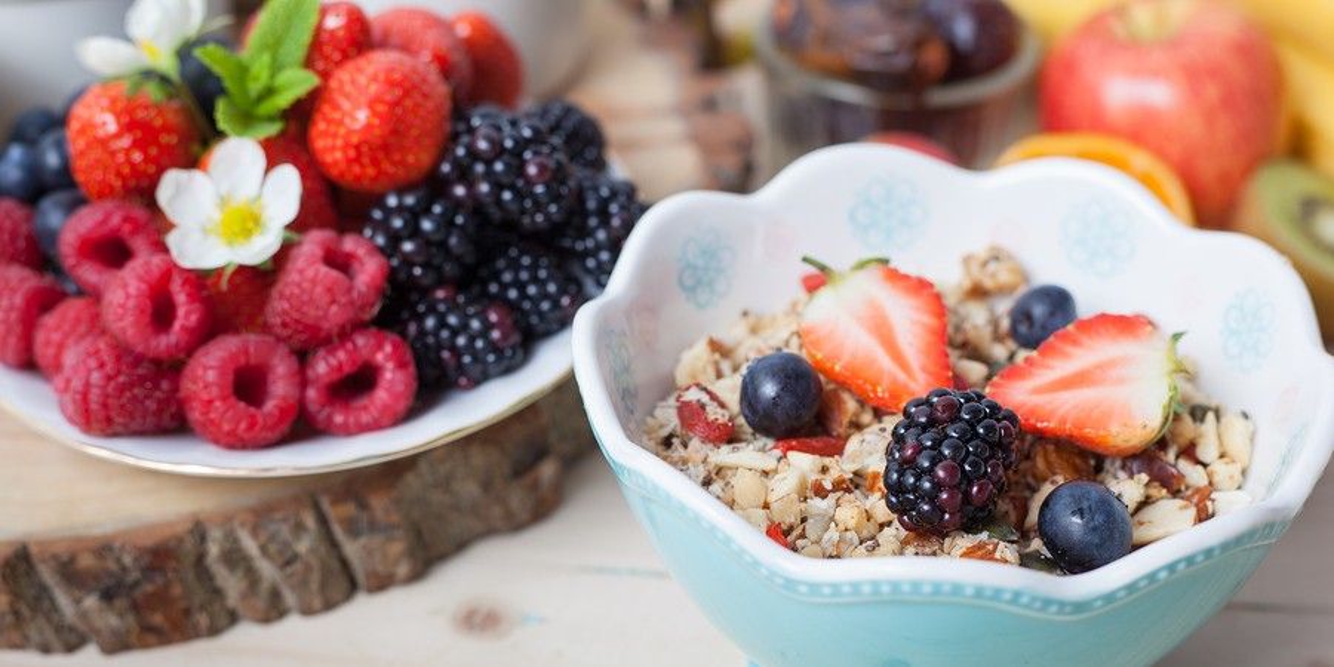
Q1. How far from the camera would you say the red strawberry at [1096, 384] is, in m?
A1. It's about 0.396 m away.

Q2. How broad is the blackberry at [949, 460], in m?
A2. My estimate is 0.022 m.

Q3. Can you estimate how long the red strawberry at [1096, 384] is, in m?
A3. I'd say 0.036 m.

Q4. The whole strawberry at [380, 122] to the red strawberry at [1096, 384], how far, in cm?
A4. I get 16.2 cm.

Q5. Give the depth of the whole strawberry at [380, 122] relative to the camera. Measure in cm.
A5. Looks like 45.0 cm.

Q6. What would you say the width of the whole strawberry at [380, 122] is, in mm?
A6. Roughly 33 mm.

